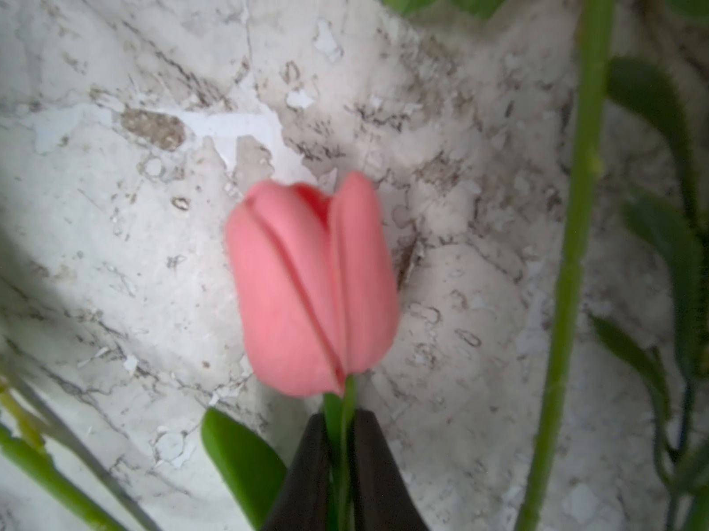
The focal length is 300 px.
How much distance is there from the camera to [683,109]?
0.087m

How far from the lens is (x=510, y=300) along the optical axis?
95mm

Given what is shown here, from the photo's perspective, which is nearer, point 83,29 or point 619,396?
point 83,29

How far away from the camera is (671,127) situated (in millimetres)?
88

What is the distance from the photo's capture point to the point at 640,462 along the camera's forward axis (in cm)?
10.8

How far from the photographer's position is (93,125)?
77 mm

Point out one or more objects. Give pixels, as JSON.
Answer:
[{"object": "pink tulip bloom", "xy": [312, 285]}]

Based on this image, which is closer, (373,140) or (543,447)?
(373,140)

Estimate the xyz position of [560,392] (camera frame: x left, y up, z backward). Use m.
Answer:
(-0.066, -0.038, -0.101)

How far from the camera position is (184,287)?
0.086 meters

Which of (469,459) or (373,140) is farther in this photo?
(469,459)

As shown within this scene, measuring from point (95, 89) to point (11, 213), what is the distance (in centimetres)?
4.2

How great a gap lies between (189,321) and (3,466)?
0.269ft

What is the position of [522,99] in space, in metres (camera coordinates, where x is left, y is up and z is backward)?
(-0.045, 0.042, -0.084)

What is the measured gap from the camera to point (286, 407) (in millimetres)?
96

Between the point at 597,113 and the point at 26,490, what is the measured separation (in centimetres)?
21.0

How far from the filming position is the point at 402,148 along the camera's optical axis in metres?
0.084

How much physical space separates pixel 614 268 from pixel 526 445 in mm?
60
